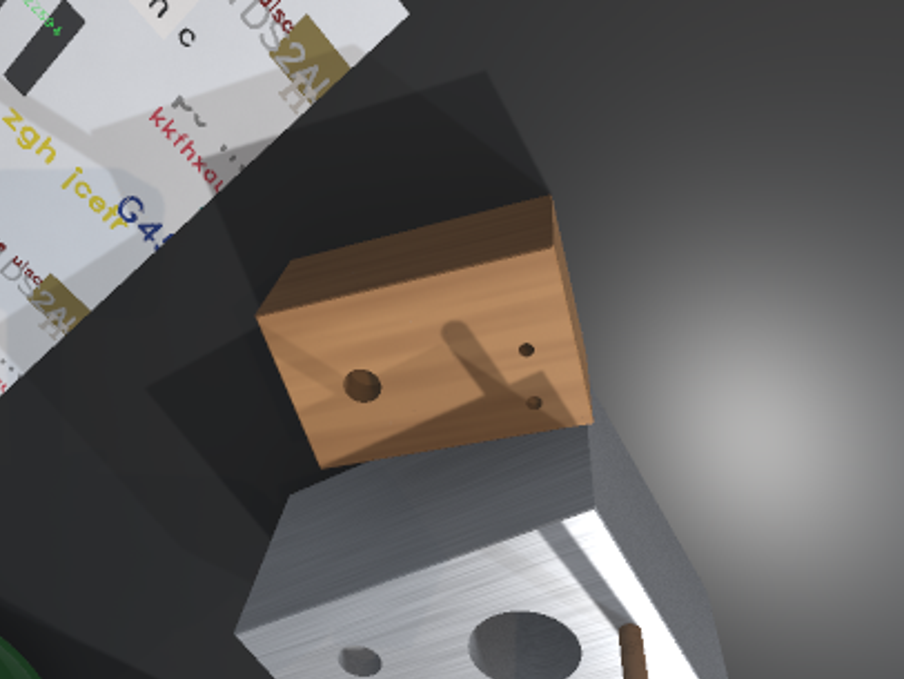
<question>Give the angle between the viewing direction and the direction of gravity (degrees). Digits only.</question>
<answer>28</answer>
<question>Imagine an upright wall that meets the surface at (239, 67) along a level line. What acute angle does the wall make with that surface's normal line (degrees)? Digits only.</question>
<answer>0</answer>
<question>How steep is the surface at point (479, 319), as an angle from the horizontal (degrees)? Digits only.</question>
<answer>0</answer>
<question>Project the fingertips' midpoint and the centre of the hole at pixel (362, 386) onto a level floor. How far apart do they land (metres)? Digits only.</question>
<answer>0.034</answer>
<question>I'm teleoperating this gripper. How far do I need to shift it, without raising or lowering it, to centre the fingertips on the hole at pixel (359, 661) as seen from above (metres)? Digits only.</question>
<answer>0.100</answer>
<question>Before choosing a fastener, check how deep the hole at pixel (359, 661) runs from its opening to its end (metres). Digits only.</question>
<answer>0.006</answer>
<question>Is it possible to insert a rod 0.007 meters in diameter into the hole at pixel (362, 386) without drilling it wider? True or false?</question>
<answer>True</answer>
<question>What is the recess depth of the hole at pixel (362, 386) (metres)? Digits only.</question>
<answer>0.009</answer>
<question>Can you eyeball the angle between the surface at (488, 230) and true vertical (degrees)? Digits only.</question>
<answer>0</answer>
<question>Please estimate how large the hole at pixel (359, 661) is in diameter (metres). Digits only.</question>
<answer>0.013</answer>
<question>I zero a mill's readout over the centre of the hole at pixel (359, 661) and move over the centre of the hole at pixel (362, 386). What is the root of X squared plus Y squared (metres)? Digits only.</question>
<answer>0.078</answer>
